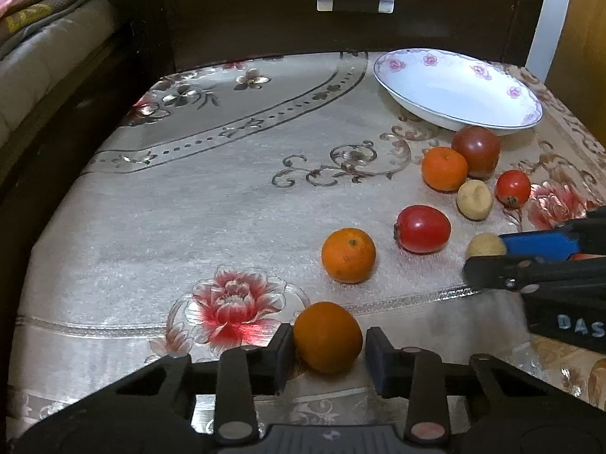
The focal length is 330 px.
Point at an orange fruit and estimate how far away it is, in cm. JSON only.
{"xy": [326, 333], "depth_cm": 14.6}
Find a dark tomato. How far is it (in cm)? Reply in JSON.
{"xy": [421, 228], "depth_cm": 18.9}
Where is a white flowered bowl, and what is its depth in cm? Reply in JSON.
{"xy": [451, 89], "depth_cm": 32.3}
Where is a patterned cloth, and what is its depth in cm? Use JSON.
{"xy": [190, 232], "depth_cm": 20.6}
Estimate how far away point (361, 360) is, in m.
0.165
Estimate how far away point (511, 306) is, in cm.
18.3
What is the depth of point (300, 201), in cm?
22.8
